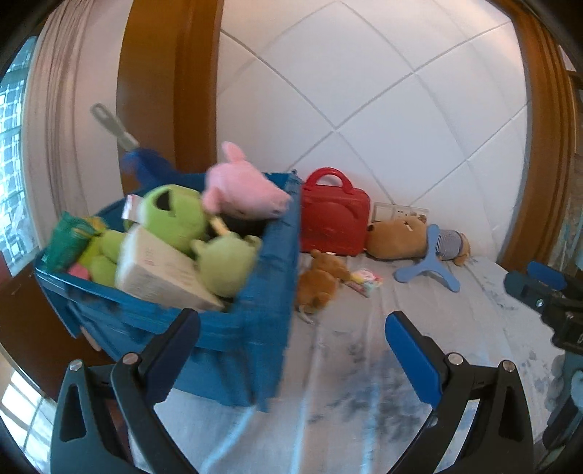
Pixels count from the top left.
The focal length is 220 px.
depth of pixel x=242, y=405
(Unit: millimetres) 313
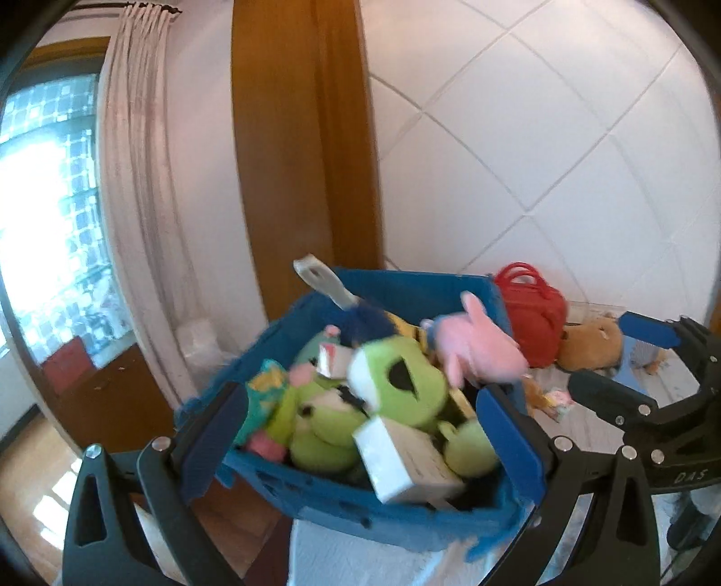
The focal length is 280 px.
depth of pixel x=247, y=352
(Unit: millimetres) 402
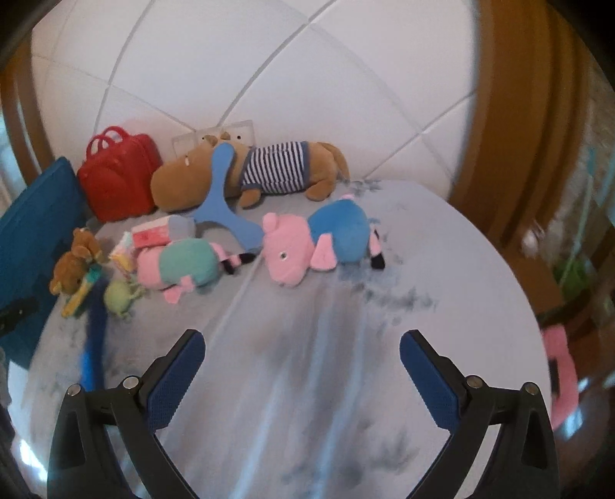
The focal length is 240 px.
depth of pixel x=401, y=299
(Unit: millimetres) 348
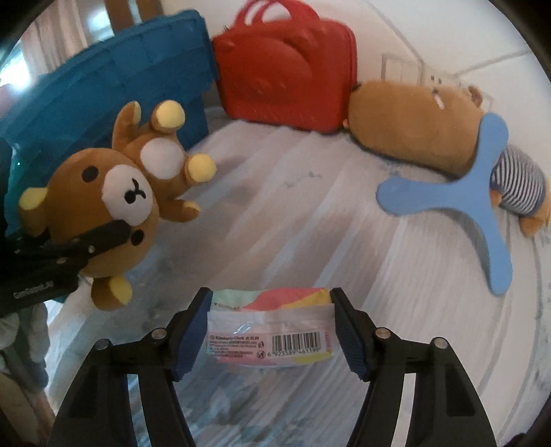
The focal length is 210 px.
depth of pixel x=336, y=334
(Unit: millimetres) 102
